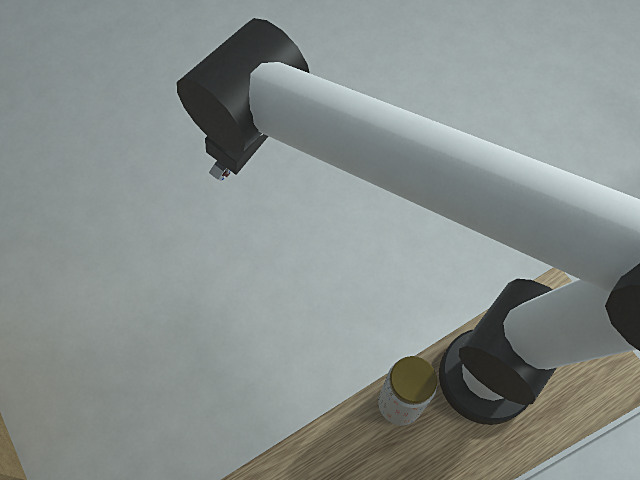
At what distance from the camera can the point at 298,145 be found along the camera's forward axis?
2.263 ft

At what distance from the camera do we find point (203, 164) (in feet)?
6.780

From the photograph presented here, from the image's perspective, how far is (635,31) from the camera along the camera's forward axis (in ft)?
7.665

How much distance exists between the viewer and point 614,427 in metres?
0.946

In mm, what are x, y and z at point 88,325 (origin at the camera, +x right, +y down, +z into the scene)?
(-664, 245, 1821)

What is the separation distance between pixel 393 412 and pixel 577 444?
0.281m

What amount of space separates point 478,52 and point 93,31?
1401mm

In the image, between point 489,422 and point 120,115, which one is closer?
point 489,422

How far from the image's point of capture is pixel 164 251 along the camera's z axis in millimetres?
1927

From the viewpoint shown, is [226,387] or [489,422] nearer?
[489,422]

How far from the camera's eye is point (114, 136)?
6.934 ft

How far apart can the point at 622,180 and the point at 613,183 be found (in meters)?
0.033

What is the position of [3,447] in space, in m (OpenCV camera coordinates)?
(-0.795, 0.521, 1.595)

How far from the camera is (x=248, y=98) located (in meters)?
0.701

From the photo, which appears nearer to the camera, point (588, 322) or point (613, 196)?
point (613, 196)

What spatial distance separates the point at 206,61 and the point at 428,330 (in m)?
1.278

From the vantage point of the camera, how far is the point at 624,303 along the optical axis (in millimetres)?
507
